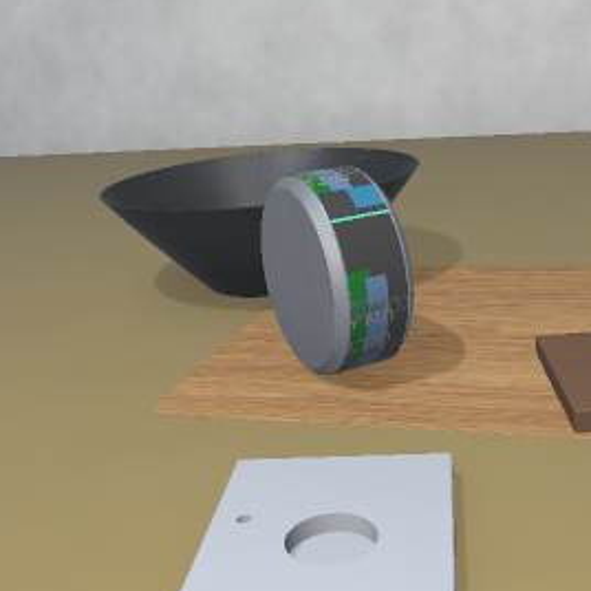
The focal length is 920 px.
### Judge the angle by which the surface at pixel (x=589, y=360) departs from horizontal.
About 0 deg

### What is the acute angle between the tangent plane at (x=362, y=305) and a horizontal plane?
About 85 deg

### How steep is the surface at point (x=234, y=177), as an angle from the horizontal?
About 51 deg

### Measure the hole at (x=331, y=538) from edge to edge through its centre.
About 2.6 centimeters

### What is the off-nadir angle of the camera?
About 73 deg

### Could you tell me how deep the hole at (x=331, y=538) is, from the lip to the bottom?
About 0.6 centimeters

